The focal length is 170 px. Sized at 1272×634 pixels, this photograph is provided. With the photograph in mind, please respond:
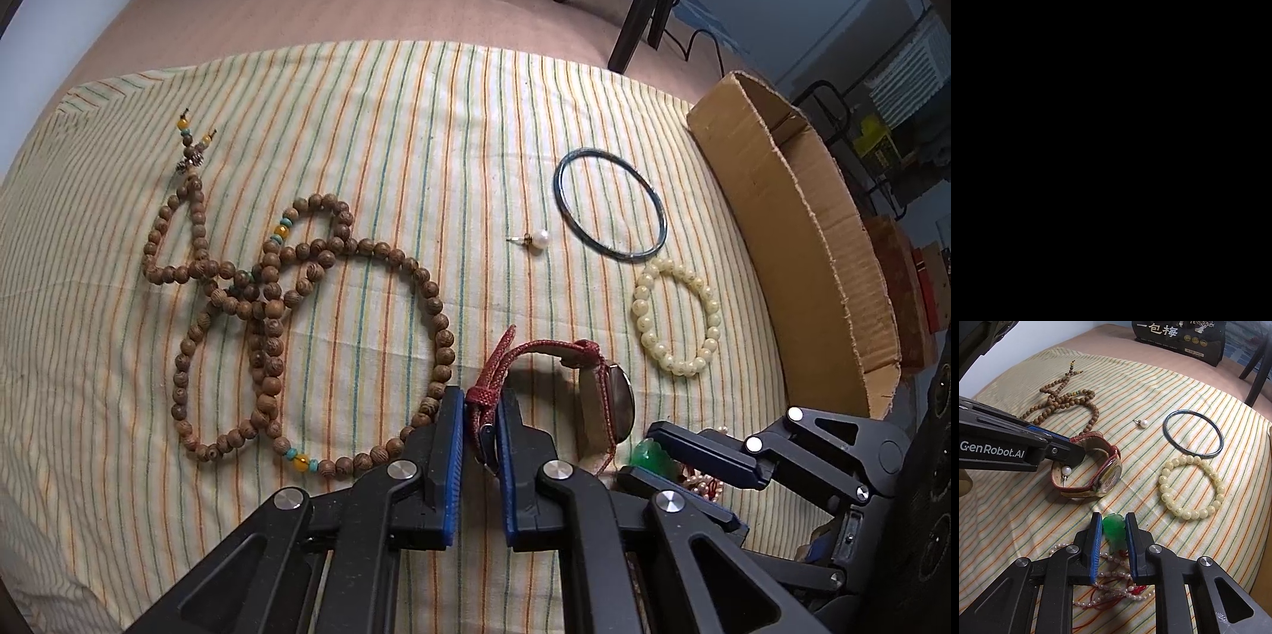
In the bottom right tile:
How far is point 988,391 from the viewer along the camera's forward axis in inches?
10.66

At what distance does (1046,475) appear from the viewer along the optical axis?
0.482 ft

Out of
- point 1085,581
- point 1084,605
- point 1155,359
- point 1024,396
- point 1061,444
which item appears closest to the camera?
point 1085,581

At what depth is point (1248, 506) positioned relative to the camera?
11.4cm

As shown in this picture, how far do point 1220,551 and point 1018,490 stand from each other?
186 millimetres

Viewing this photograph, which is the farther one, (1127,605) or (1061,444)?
(1061,444)

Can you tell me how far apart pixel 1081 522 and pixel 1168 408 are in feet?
0.517

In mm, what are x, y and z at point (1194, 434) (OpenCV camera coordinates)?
(83, -45, 157)

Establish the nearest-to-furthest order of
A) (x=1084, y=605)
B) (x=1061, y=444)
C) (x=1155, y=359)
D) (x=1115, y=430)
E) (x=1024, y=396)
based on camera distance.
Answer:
1. (x=1084, y=605)
2. (x=1061, y=444)
3. (x=1115, y=430)
4. (x=1024, y=396)
5. (x=1155, y=359)

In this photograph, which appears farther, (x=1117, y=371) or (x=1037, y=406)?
(x=1117, y=371)

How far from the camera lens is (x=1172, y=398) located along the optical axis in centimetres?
18.8

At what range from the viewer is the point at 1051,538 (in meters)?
0.119

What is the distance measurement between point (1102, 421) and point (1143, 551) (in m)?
0.141

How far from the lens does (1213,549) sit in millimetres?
103

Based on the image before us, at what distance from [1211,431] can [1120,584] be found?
175mm

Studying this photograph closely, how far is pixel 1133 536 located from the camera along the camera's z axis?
87 millimetres

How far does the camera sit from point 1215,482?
4.99 inches

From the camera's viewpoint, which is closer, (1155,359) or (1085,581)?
(1085,581)

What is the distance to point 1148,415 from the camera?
0.174 metres

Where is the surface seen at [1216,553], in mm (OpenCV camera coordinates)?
(78, 59, 101)

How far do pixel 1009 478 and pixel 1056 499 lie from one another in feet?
0.217

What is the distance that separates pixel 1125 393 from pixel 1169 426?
3.12 inches

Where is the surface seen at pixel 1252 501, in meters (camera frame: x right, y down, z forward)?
(0.128, 0.023, 0.115)
